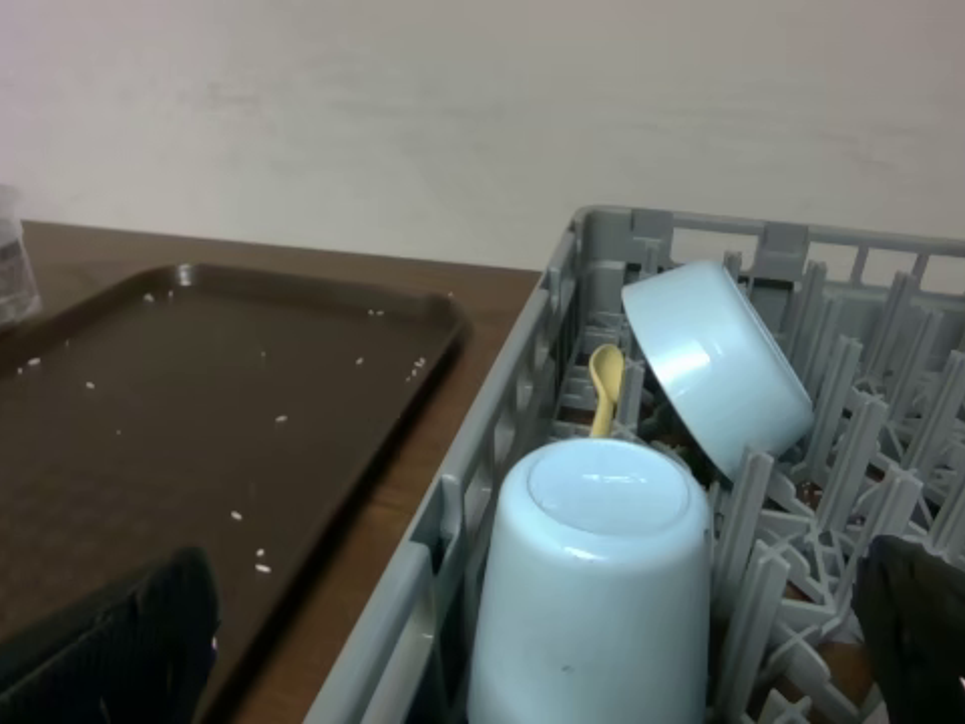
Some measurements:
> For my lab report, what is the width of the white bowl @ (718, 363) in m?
0.054
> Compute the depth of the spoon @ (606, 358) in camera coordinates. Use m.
0.418
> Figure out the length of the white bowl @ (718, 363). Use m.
0.099
